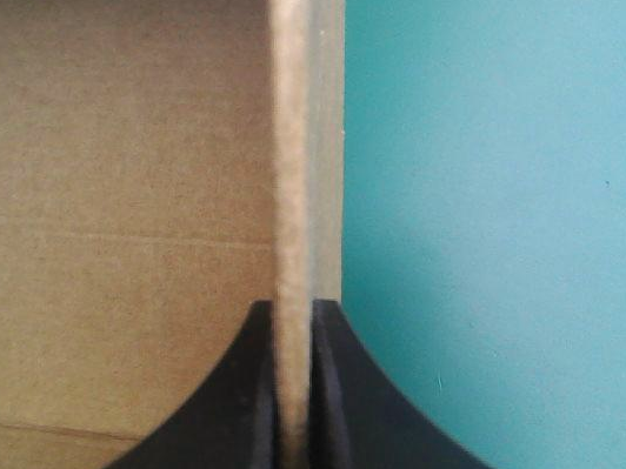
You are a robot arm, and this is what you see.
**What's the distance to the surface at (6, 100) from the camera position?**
17.1 centimetres

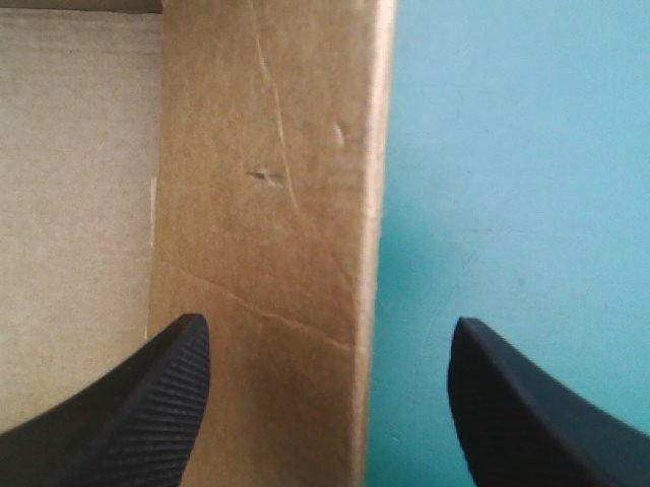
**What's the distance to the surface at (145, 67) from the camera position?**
20.1 centimetres

